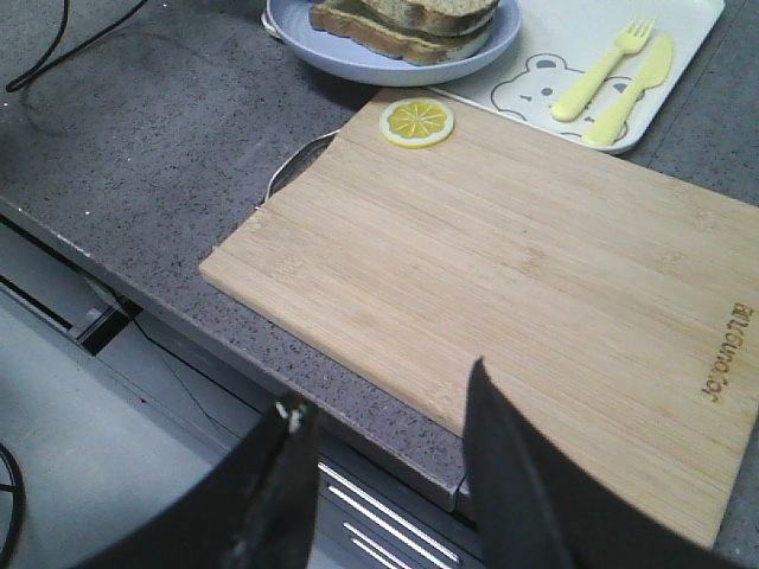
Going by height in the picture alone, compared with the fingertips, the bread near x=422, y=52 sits higher.
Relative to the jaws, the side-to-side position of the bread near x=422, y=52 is 3.3 cm to the right.
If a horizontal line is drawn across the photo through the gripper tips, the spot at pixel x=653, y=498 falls below it.
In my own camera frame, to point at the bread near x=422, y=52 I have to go up.
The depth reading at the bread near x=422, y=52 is 48.7 cm.
